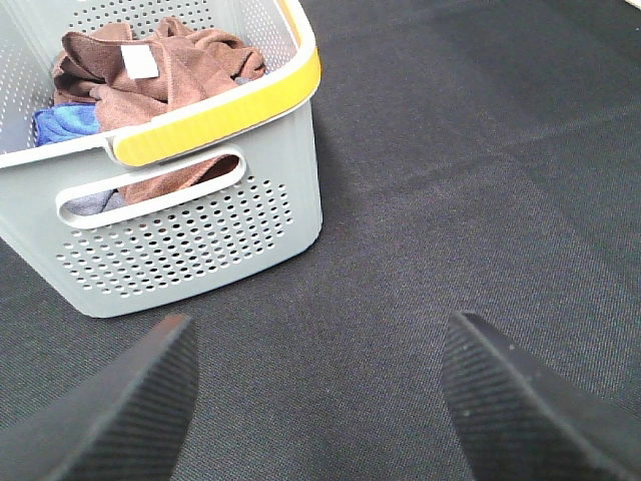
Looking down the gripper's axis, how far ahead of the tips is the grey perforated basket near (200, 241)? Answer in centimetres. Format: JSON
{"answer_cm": 24.4}
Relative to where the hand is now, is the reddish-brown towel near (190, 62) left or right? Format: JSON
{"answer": "left"}
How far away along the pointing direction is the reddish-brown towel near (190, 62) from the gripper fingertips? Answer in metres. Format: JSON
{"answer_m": 0.430}
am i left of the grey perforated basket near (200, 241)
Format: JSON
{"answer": false}
